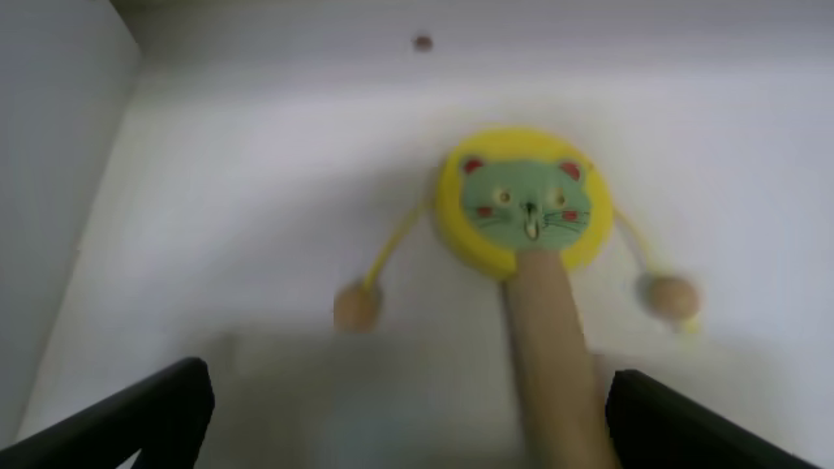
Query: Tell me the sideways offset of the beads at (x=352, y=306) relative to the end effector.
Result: Approximately 1.8 centimeters to the left.
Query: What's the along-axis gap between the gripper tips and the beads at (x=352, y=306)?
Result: 2.4 centimeters in the pointing direction.
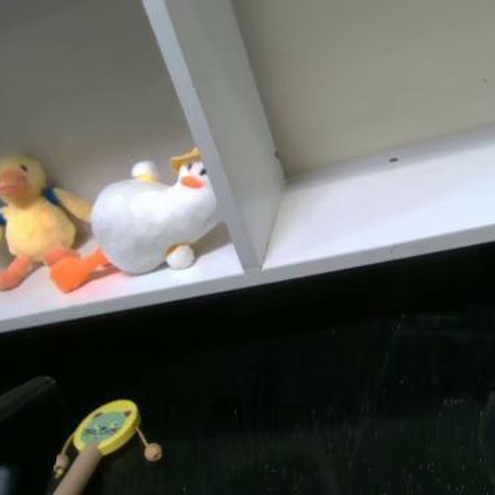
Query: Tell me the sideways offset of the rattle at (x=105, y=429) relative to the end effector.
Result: Approximately 13.1 centimeters to the left.
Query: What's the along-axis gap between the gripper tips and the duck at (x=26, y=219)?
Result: 32.8 centimeters in the pointing direction.
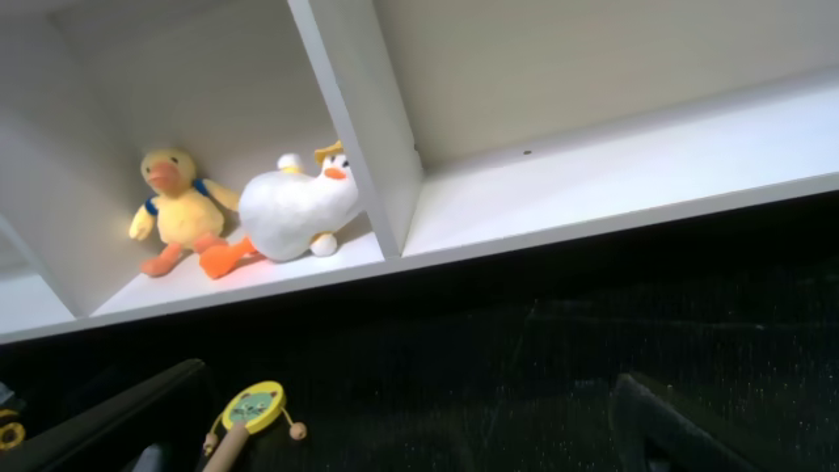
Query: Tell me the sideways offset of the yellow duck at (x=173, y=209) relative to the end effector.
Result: Approximately 25.9 centimeters to the left.
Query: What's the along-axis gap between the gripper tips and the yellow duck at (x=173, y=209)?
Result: 32.8 centimeters in the pointing direction.
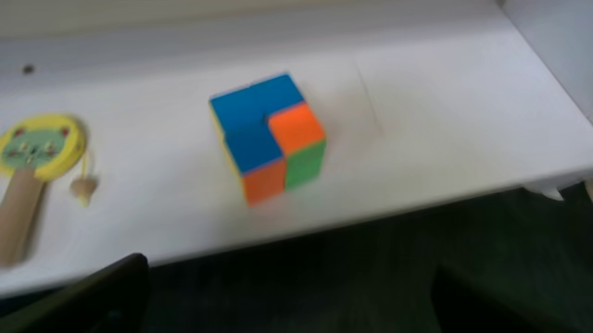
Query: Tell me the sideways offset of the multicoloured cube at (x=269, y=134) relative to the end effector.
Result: Approximately 1.6 centimeters to the left.
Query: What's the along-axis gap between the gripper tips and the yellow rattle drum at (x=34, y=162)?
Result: 10.0 centimeters in the pointing direction.
